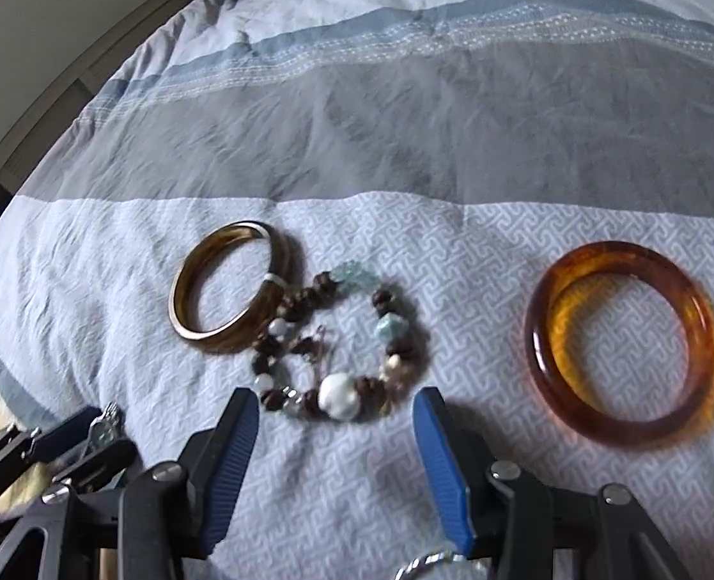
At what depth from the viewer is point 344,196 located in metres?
0.195

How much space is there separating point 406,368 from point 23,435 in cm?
22.7

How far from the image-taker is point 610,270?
127 millimetres

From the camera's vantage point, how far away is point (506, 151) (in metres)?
0.172

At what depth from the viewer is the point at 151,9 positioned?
3.574 feet

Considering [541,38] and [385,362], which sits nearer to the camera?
[385,362]

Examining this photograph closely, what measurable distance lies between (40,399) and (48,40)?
1.320 metres

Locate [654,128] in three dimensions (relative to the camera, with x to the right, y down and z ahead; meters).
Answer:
(0.152, -0.082, 0.144)

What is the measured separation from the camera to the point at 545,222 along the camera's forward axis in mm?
146

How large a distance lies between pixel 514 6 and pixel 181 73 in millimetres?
416

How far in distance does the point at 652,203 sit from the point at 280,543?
0.656 ft

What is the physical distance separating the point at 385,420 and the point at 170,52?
69.6cm

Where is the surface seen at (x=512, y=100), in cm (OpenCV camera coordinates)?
(8.8, -10.6, 18.9)

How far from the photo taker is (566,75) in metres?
0.184

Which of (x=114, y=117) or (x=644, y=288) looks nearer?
(x=644, y=288)

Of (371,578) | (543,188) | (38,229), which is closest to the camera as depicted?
(371,578)

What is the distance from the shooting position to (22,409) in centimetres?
20.1

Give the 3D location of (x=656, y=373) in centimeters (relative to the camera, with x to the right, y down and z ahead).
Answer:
(10.2, 2.8, 10.3)

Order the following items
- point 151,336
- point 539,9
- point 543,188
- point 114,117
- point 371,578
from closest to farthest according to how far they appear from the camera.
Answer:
point 371,578 < point 543,188 < point 151,336 < point 539,9 < point 114,117

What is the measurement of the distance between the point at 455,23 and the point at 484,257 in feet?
0.772

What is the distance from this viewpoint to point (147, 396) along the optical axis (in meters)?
0.175

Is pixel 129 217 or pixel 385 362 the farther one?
pixel 129 217

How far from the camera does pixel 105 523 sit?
59 mm
